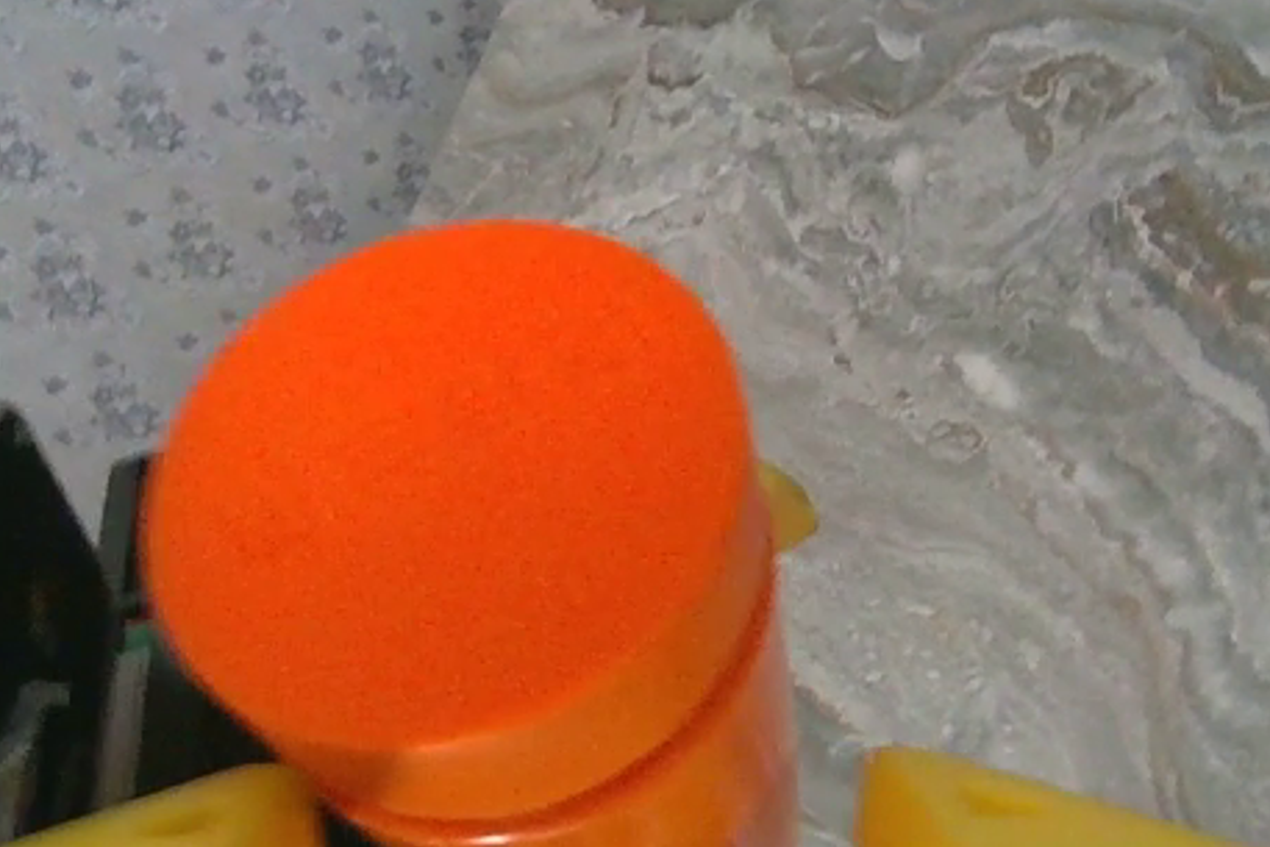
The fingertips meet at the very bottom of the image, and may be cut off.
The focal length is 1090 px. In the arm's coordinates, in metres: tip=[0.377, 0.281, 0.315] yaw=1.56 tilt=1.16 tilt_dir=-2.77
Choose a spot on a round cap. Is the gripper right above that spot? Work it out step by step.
Round cap: at (454, 520)
Where the gripper would land: (585, 809)
Error right in the image ≈ 0.010 m (as if seen from straight overhead; perspective puts the point's pixel left of the landing spot)
Error up in the image ≈ 0.015 m
Image right, in the arm's axes = (cos(yaw), sin(yaw)) = (cos(1.56), sin(1.56)) = (0.011, 1.000)
Image up, in the arm's axes = (-sin(yaw), cos(yaw)) = (-1.000, 0.011)
Move = error right × image right + error up × image up = 0.010 × (0.011, 1.000) + 0.015 × (-1.000, 0.011) = (-0.015, 0.010) m
Target = tip + move = (0.377, 0.281) + (-0.015, 0.010) = (0.362, 0.291) m
Distance to move = √((-0.015)² + 0.010²) = 0.018 m
Lined up (within 0.02 m)? 0.018 < 0.02, so yes
